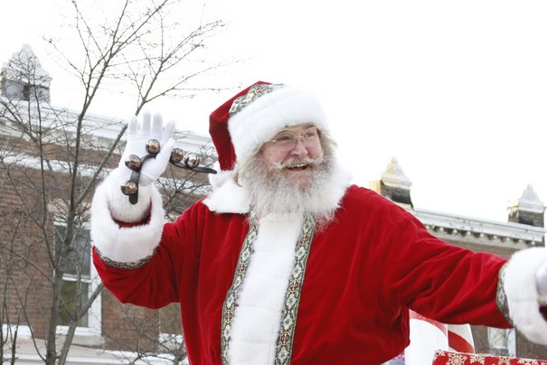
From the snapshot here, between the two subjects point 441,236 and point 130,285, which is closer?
point 130,285

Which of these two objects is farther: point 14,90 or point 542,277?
point 14,90

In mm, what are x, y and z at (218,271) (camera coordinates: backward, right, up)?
(-3777, -199, -322)

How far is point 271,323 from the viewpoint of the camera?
354 centimetres

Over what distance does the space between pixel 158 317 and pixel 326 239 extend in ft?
28.6

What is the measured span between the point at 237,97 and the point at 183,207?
5850 mm

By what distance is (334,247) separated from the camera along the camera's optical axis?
3691mm

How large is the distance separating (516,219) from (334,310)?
1918 cm

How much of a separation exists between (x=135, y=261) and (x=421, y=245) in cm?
101

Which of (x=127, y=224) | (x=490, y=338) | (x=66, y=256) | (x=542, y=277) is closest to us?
(x=542, y=277)

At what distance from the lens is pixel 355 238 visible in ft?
12.1

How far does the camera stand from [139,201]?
12.1 ft

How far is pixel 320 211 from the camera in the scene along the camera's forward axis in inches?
148

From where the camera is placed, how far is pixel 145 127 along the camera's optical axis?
380 centimetres

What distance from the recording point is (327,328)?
3500 mm

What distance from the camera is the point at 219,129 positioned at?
416 cm

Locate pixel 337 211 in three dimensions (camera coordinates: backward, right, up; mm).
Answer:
(-3796, 234, -107)

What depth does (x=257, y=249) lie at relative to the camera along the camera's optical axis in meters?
3.77

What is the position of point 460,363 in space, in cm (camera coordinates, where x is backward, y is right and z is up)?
(-452, 82, -79)

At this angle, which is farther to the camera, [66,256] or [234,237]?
[66,256]

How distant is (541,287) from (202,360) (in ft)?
4.14

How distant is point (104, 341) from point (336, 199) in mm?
11115

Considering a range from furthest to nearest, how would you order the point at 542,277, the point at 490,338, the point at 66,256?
the point at 490,338
the point at 66,256
the point at 542,277
